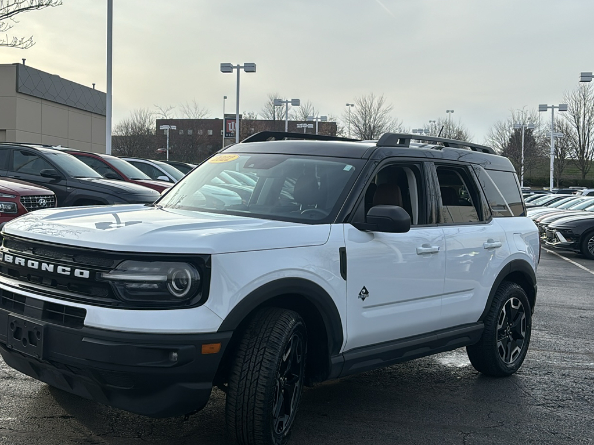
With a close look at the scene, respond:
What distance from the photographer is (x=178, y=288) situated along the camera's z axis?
3.66m

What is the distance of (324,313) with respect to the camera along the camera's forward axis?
4.25 meters

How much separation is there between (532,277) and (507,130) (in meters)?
65.1

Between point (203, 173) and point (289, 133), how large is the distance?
903 mm

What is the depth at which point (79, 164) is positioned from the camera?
45.6 ft

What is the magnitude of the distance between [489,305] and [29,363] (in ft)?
11.5

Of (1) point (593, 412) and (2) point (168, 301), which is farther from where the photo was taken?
(1) point (593, 412)

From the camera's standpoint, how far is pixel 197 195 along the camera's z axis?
518 cm

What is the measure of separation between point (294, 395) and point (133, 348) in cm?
110

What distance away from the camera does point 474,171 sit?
6033 mm

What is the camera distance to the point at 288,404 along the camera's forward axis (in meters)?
4.17

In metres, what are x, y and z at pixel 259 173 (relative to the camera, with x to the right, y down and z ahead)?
(-0.26, -0.34, 5.15)

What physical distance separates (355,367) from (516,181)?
9.94 ft

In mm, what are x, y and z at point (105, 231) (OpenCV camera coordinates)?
(-992, 48, 3841)

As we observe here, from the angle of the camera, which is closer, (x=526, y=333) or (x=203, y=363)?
(x=203, y=363)

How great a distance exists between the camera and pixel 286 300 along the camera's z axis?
4175 mm

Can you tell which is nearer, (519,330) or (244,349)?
(244,349)

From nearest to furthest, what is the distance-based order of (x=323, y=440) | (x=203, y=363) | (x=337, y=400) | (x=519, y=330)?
(x=203, y=363), (x=323, y=440), (x=337, y=400), (x=519, y=330)

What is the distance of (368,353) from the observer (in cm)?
464

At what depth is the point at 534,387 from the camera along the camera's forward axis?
232 inches

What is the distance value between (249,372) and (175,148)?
62.1 meters

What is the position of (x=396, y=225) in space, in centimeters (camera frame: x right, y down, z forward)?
(60, 2, 448)

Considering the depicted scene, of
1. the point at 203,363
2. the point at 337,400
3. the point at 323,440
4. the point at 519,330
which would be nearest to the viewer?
the point at 203,363
